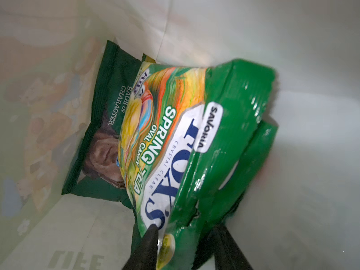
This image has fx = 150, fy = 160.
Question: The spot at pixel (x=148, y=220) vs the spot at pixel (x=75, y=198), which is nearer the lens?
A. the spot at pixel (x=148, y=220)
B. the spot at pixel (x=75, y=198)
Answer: A

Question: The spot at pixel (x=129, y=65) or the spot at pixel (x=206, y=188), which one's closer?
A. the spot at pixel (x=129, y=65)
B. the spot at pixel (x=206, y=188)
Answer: B

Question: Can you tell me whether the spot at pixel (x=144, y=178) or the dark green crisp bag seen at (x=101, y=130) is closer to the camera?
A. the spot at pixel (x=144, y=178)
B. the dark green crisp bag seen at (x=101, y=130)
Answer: A

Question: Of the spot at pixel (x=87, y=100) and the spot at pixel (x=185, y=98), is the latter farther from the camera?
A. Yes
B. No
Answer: B

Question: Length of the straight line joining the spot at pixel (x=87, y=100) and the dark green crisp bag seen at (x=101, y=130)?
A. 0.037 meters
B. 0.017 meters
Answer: A

